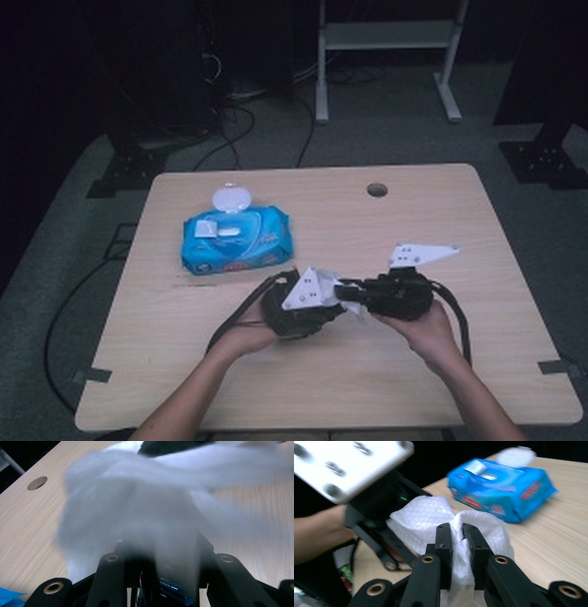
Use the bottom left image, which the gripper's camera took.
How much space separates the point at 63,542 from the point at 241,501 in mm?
265

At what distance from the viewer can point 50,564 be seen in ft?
0.688

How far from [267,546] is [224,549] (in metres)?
0.046

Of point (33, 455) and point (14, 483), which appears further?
point (33, 455)

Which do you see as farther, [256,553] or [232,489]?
[232,489]

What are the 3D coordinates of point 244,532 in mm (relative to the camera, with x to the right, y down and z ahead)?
(117, 10, 179)

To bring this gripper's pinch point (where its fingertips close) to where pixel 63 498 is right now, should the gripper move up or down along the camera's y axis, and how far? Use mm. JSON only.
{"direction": "up", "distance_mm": 59}

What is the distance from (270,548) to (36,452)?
95.45 inches

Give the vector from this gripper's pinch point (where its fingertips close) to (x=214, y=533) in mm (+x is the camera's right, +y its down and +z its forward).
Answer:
(74, 4, 72)

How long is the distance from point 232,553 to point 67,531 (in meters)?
0.235

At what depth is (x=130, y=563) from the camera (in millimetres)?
73

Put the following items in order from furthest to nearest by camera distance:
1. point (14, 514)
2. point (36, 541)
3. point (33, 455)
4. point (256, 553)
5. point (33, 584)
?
point (33, 455)
point (14, 514)
point (36, 541)
point (33, 584)
point (256, 553)

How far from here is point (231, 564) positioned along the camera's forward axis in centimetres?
6.4

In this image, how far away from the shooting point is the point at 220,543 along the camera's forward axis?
0.582 ft

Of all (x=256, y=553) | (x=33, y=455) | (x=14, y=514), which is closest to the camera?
(x=256, y=553)

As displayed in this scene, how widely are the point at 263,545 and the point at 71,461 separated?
42.6cm

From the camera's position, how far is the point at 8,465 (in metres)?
1.539

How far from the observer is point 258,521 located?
0.602 feet

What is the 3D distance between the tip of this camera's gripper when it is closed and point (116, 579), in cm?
6.2

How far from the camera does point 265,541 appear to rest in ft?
0.554

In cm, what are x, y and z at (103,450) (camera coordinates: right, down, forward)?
(-10.8, -18.4, 37.1)

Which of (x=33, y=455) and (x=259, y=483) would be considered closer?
(x=259, y=483)

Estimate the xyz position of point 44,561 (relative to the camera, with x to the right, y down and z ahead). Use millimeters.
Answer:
(-149, 54, 215)

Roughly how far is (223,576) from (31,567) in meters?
0.254

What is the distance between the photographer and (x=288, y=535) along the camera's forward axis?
16.7 centimetres

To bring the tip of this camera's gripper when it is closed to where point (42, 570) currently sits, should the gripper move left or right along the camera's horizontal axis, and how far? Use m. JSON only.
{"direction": "left", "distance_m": 0.154}

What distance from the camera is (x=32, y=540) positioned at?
0.806 feet
